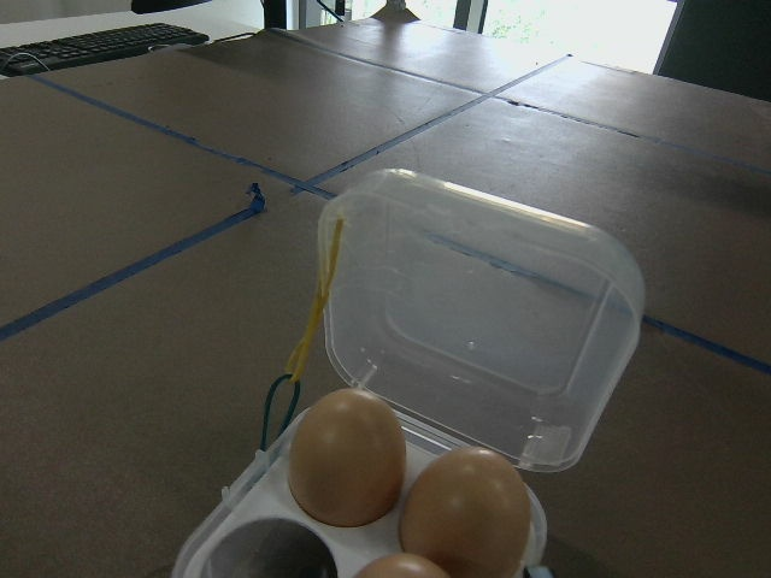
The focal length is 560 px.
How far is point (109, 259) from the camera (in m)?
0.366
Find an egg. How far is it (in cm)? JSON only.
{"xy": [349, 448], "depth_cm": 17.9}
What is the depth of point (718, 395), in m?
0.320
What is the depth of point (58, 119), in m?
0.549
